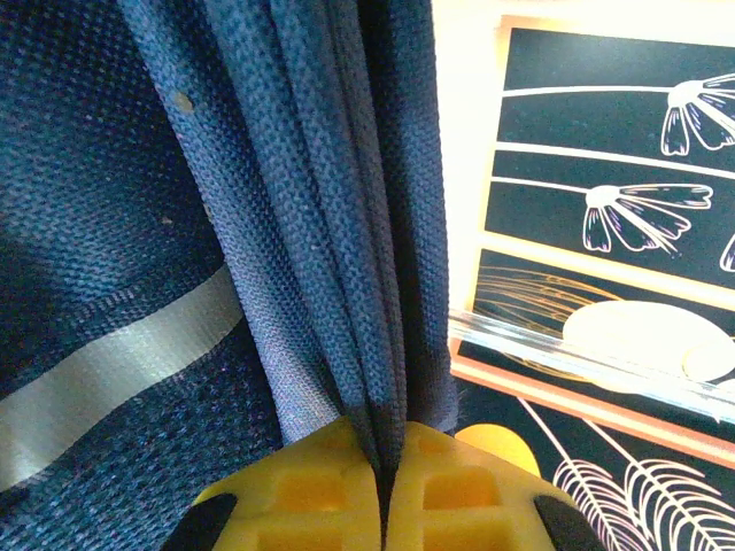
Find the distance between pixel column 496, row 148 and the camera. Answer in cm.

55.4

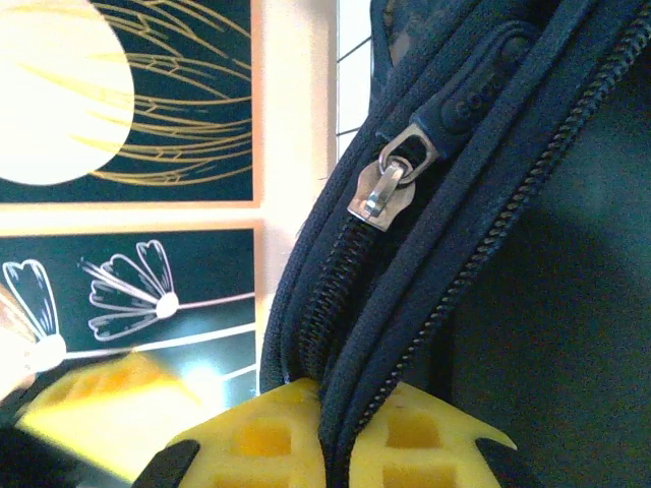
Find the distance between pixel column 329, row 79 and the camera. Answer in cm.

62.4

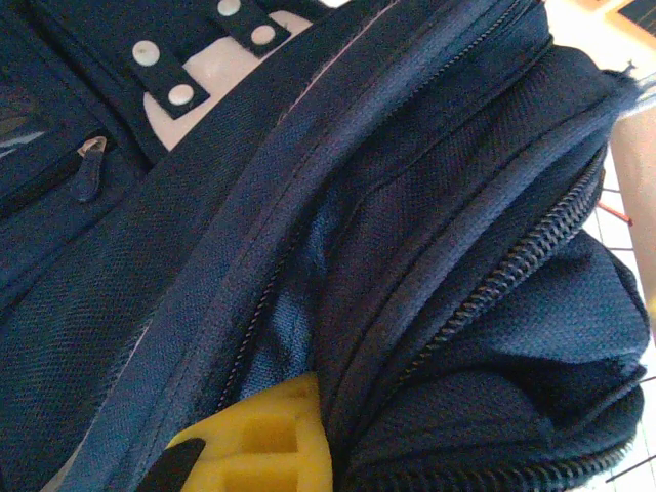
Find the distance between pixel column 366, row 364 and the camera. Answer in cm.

6.4

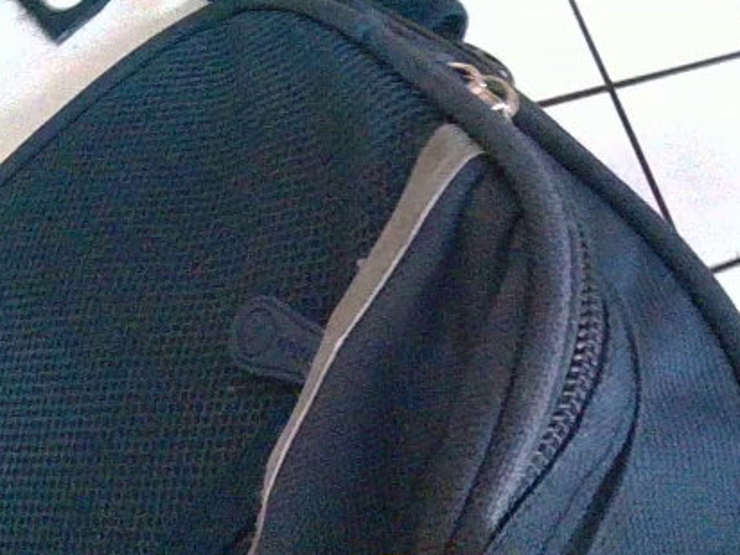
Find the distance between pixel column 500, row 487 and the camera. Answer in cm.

7.6

